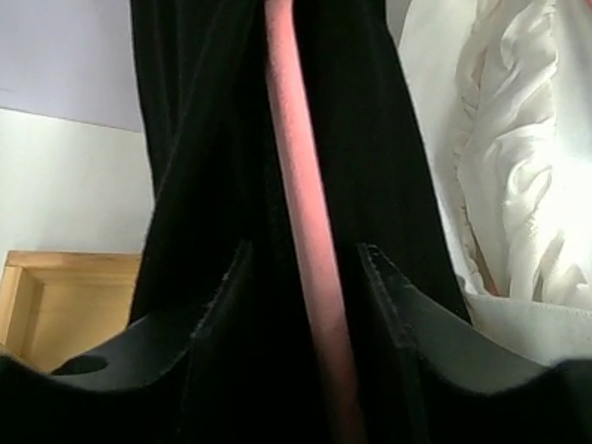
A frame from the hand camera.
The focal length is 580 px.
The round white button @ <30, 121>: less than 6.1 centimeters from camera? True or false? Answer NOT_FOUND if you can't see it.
NOT_FOUND
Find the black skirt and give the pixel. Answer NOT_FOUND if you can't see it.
<209, 46>
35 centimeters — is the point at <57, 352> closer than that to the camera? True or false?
False
